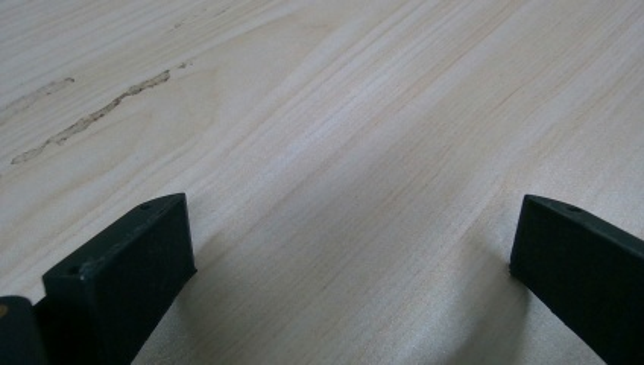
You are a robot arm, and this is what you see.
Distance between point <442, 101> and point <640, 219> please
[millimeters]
It's about 72 mm.
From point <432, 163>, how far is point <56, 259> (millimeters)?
They're about 122 mm apart.
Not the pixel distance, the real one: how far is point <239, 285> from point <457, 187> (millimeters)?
Close to 75 mm.
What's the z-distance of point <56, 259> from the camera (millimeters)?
The depth is 99 mm.
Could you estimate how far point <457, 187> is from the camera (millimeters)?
Approximately 108 mm.
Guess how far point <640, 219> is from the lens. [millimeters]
I'd say 103 mm.
